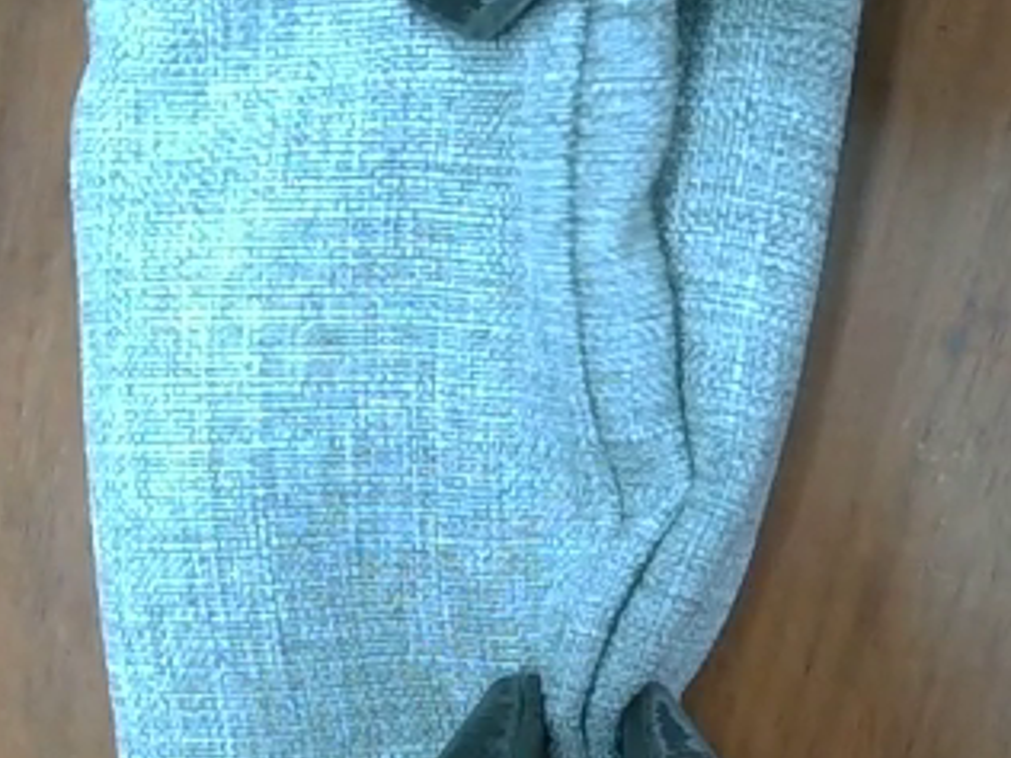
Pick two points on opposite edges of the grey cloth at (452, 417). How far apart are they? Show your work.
Physical size: about 7.8 cm
Edge pixels: (87, 417), (785, 417)
Size in the image = 785 - 87 = 698 px
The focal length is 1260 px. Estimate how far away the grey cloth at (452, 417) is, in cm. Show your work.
Depth = focal length * physical size / size in the image = 1260 * 7.8 / 698 = 14.1 cm
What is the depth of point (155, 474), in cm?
14.0
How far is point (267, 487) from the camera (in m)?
0.14
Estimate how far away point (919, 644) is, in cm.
15.3
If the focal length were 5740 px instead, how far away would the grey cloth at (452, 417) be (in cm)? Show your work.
Depth = focal length * physical size / size in the image = 5740 * 7.8 / 698 = 64.1 cm
